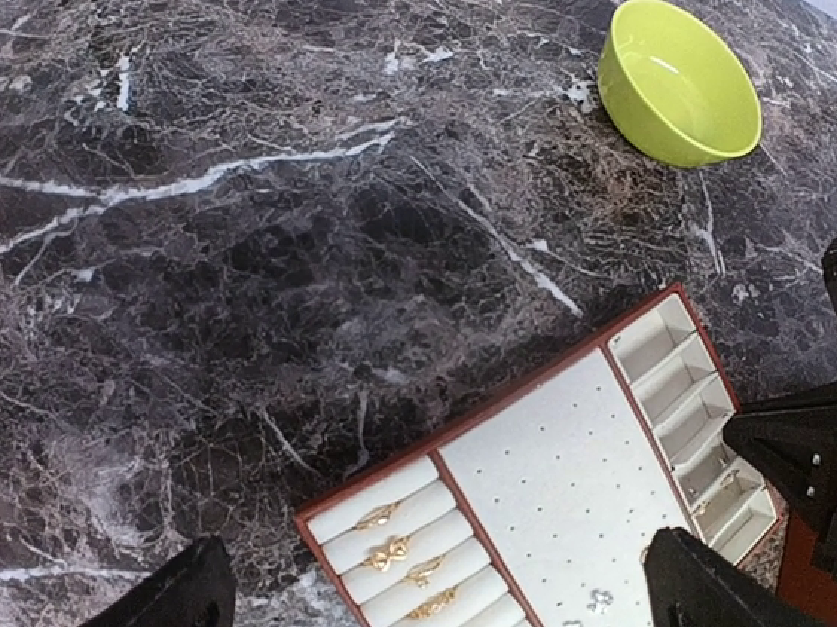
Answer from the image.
Going 20 cm along the direction the fingers point: short of the lime-green bowl at (675, 89) still?

yes

Looking at the image, how far left or right of the fingertips is the lime-green bowl at (675, 89)?

15.9 cm to the right

In the picture from the camera on the wrist, what's the up/down difference between the lime-green bowl at (675, 89) and the gripper's direction line?

9.5 cm up

